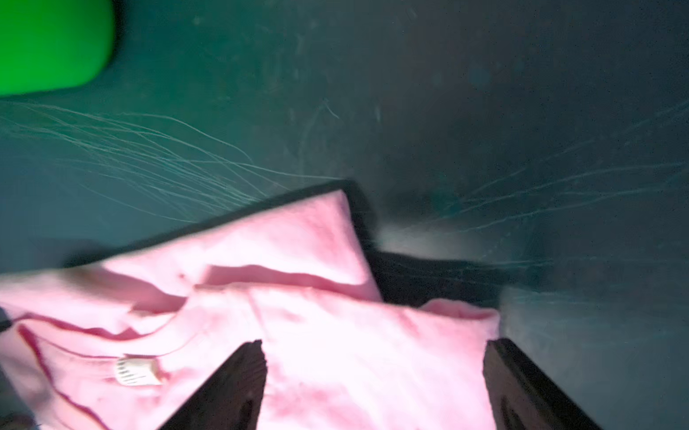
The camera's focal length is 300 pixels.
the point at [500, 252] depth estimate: 113 millimeters
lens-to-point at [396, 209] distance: 127 millimeters
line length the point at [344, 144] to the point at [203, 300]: 99 millimeters
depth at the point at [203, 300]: 154 millimeters
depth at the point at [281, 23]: 130 millimeters
